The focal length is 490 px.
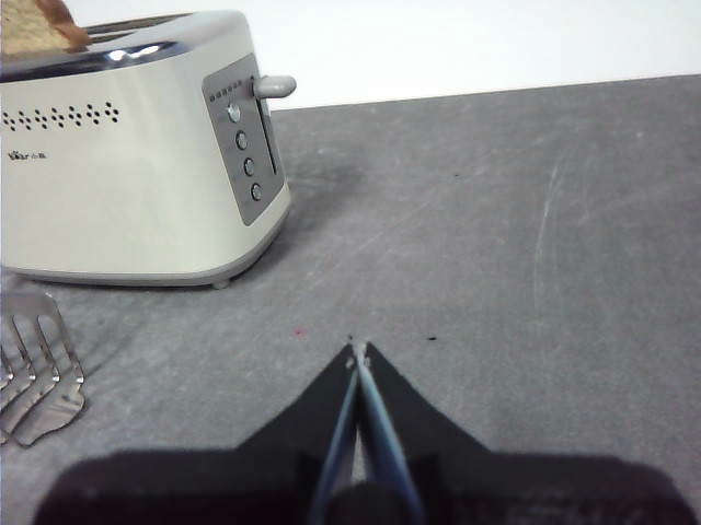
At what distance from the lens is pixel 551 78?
27.42 inches

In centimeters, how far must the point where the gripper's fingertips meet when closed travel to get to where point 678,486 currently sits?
17.8

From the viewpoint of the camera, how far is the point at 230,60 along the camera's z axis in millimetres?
346

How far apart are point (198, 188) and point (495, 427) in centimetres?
24.2

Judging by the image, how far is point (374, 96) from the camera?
2.492 ft

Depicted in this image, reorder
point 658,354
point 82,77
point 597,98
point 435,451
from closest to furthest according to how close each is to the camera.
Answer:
1. point 435,451
2. point 658,354
3. point 82,77
4. point 597,98

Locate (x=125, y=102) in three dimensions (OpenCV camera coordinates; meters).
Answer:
(-0.142, -0.097, 0.302)

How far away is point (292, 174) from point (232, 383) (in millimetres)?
319

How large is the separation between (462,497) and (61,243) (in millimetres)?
411

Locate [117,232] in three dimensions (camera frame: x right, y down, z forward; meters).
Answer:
(-0.177, -0.021, 0.363)

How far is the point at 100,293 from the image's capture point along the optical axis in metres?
0.412

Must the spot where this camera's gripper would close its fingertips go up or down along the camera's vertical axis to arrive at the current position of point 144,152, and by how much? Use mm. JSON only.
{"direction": "up", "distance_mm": 100}

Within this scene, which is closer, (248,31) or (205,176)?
(205,176)

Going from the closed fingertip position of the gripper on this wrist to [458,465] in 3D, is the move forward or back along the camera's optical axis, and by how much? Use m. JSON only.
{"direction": "back", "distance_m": 0.066}

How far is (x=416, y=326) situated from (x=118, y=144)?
22.6 cm

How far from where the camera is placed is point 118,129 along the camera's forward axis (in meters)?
0.313

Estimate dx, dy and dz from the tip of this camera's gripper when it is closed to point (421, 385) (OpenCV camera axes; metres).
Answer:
(0.034, 0.042, 0.159)

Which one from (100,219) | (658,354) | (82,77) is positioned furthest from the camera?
(100,219)

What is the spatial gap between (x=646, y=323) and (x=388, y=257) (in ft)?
0.603

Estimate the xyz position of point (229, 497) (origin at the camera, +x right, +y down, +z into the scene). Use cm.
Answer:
(-1.4, 2.5, 5.3)

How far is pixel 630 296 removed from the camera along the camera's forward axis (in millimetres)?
318

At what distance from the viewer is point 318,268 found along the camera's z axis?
0.400 metres

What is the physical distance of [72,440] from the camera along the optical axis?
284mm

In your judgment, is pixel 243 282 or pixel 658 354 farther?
pixel 243 282

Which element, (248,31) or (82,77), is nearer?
(82,77)

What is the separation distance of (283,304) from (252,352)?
51 mm

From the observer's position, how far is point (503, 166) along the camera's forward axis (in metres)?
0.507
